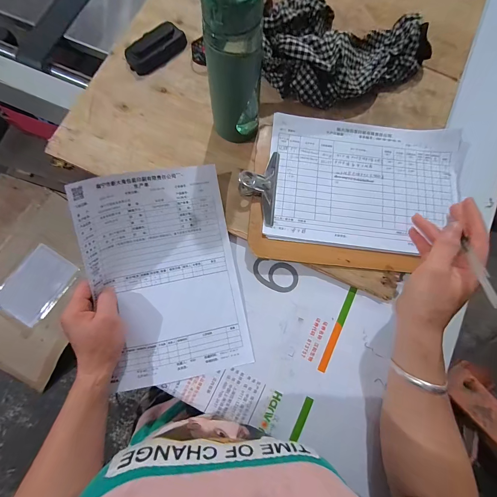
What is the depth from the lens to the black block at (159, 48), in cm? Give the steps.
Edge pixels: (130, 69), (182, 31)
Real size parallel to the image plane ≈ 11.1 cm
Size in pixels = sqrt((182 - 130)^2 + (69 - 31)^2) = 64 px
Focal length ≈ 260 px
Distance from the camera = focal length * real size / size in pixels = 260 * 11.1 / 64 = 45.1 cm
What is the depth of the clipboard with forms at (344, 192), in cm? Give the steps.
Edge pixels: (255, 171), (457, 189)
Real size parallel to the image plane ≈ 31.4 cm
Size in pixels = sqrt((457 - 255)^2 + (189 - 171)^2) = 203 px
Distance from the camera = focal length * real size / size in pixels = 260 * 31.4 / 203 = 40.2 cm
